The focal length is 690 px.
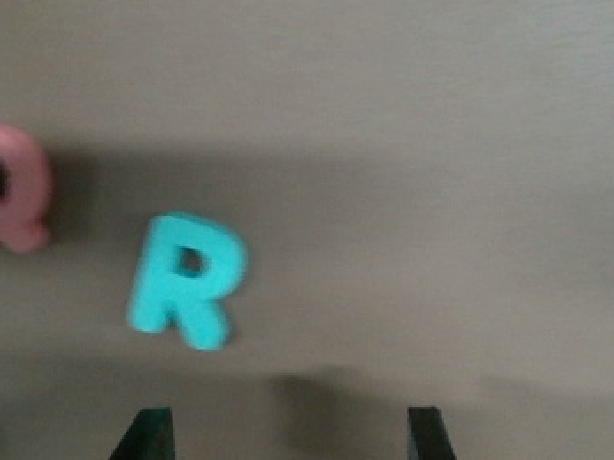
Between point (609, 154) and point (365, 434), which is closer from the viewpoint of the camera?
point (609, 154)

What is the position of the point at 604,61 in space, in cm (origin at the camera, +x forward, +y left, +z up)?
(16.8, -7.6, 4.3)

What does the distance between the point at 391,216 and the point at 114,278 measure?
81mm

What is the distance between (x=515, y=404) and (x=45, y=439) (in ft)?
0.453

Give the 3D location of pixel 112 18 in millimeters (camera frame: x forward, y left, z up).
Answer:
(184, 53, 57)

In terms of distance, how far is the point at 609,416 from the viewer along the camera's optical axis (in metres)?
0.185

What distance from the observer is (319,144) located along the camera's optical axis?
0.183 metres

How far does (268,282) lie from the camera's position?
0.192 m

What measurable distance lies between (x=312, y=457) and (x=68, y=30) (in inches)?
5.41

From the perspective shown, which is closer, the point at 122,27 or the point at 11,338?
the point at 122,27

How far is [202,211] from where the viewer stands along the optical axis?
19.1cm

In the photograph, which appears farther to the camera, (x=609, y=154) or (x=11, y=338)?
(x=11, y=338)

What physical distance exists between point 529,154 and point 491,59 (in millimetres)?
27

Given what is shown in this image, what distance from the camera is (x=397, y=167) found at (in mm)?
181

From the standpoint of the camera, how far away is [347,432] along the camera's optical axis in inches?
7.73

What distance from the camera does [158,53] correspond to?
184 mm

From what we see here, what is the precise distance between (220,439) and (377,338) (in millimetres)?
55

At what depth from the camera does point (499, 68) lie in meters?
0.172

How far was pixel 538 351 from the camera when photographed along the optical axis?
18.4 centimetres

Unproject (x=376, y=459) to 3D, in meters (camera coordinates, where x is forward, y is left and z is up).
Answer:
(0.196, -0.020, -0.064)

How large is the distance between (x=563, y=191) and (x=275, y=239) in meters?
0.078
